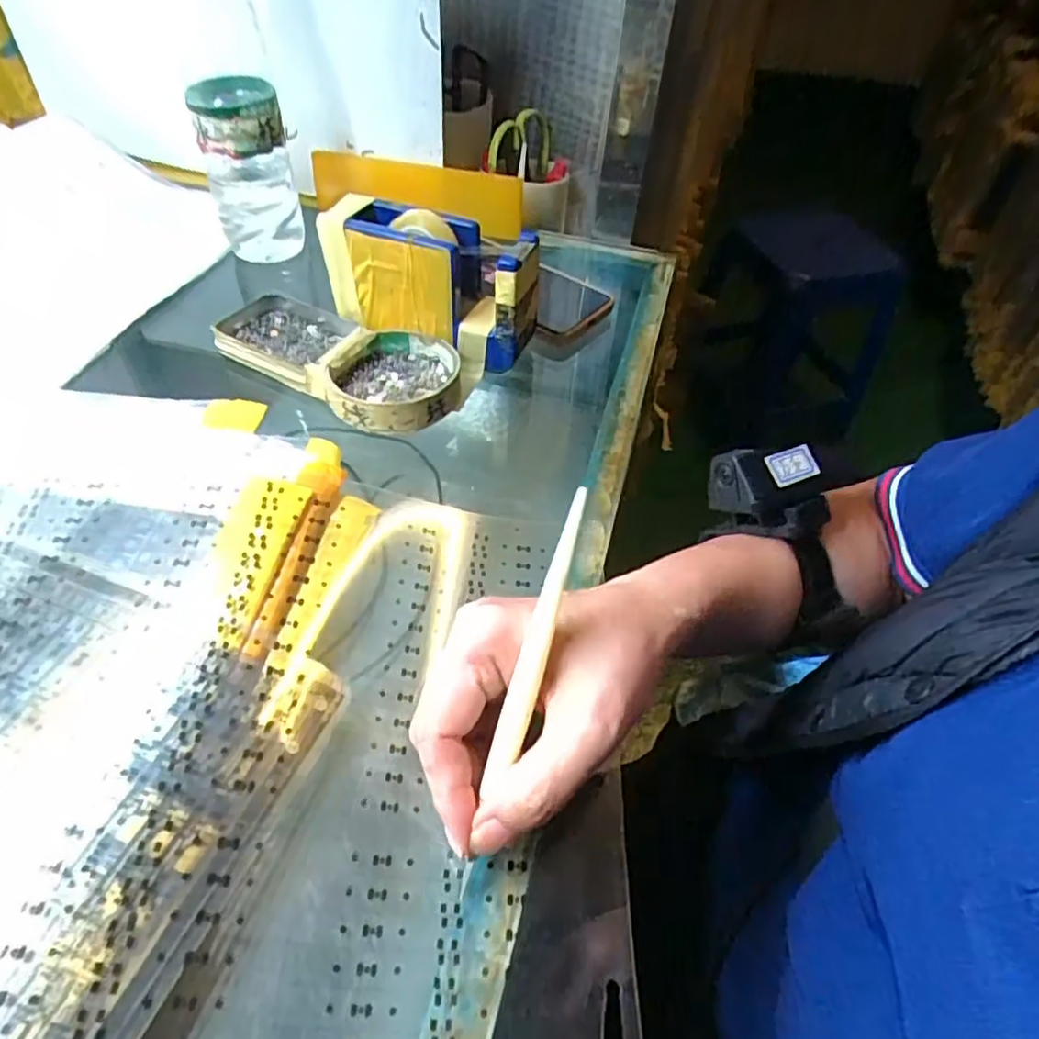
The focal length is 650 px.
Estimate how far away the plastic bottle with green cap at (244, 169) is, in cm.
49.8
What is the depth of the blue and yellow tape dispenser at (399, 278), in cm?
43.9
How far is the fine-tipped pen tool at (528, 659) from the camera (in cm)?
22.9
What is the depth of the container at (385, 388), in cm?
41.2
